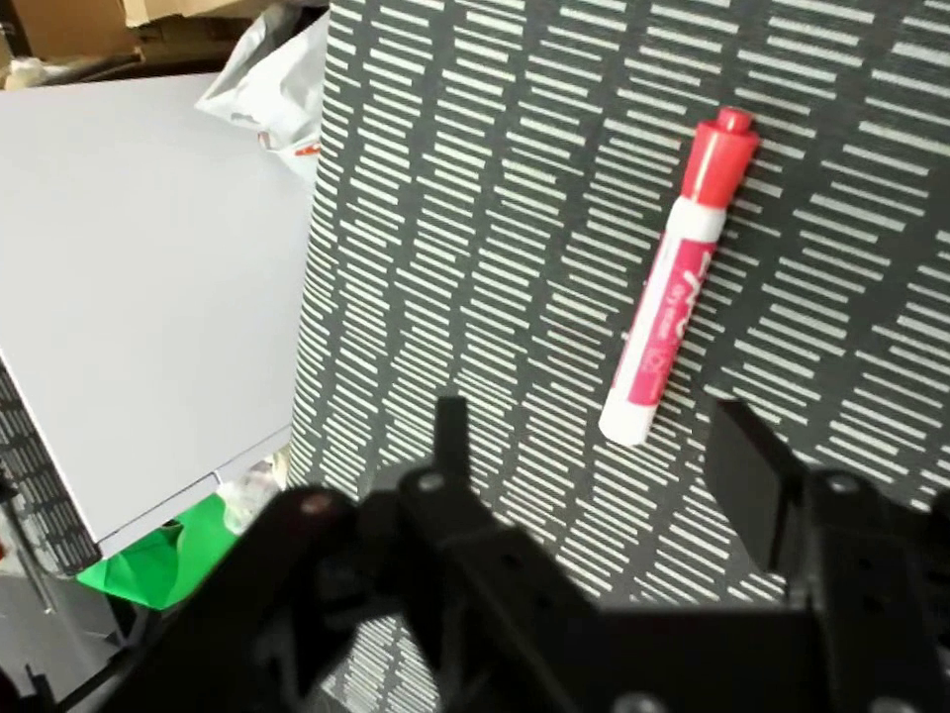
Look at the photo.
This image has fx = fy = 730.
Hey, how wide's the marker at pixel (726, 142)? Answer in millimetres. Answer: 17 mm
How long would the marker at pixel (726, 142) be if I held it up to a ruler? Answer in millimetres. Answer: 123 mm
